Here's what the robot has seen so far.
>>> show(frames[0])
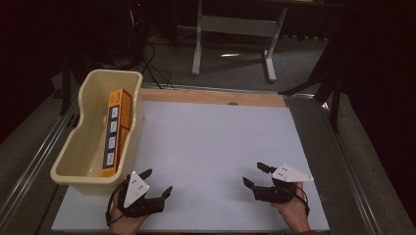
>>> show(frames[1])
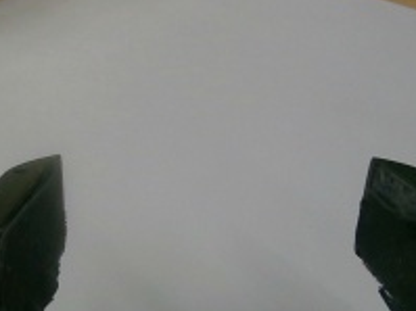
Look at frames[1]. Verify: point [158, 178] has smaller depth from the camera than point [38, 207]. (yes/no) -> No.
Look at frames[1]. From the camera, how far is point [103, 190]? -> About 24.2 centimetres.
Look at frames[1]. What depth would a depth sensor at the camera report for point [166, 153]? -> About 26.7 centimetres.
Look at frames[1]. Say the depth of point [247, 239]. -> About 22.3 centimetres.
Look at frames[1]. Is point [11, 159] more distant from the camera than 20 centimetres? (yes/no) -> Yes.
